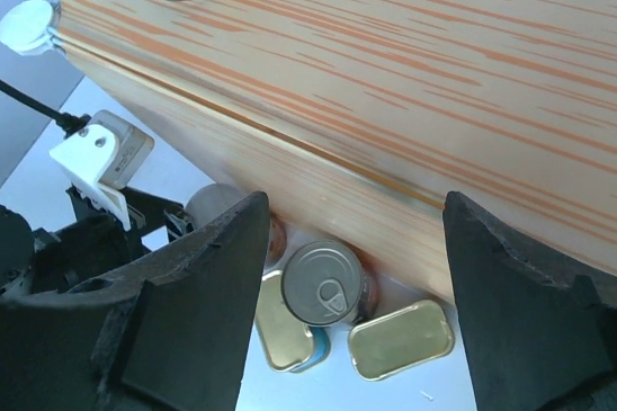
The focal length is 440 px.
The white lid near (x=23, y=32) would linger in the frame longest under a pan in which direction, right or left?
left
Should a rope on the white lid be pulled rightwards to centre it in the frame?
yes
With pixel x increasing to the right, is the gold tin near (x=413, y=336)'s x-coordinate minus the image centre's x negative or positive?
positive
